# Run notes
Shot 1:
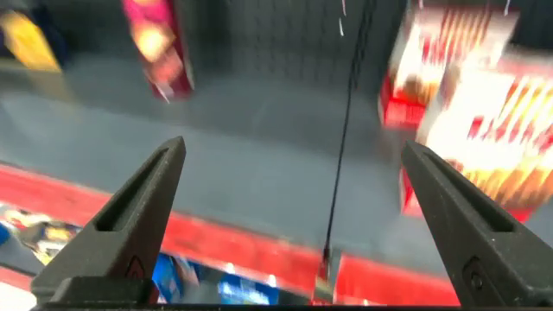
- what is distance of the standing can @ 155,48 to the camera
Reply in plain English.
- 366 millimetres.
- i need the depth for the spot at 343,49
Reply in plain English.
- Maybe 419 millimetres.
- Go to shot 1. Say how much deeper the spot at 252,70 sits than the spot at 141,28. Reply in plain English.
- It's 126 millimetres deeper.
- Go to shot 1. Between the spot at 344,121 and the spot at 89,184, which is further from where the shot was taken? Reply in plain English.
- The spot at 344,121 is the farther one.
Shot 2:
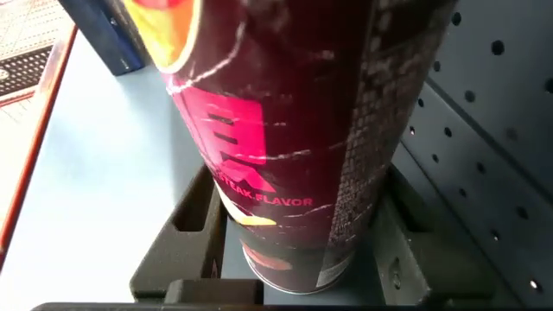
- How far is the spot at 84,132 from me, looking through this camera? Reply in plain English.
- It's about 258 millimetres away.
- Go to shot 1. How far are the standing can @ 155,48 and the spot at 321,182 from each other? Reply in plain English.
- The distance is about 274 millimetres.
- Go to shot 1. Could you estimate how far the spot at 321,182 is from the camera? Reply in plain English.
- Maybe 296 millimetres.
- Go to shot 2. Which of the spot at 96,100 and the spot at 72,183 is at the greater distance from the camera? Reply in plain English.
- The spot at 96,100 is further.
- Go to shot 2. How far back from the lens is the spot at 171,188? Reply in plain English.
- Close to 214 millimetres.
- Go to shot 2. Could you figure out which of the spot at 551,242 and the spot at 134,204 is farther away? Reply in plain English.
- The farther one is the spot at 134,204.
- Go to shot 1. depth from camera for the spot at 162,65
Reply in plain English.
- Maybe 382 millimetres.
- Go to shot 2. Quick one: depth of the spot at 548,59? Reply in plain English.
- I'd estimate 93 millimetres.
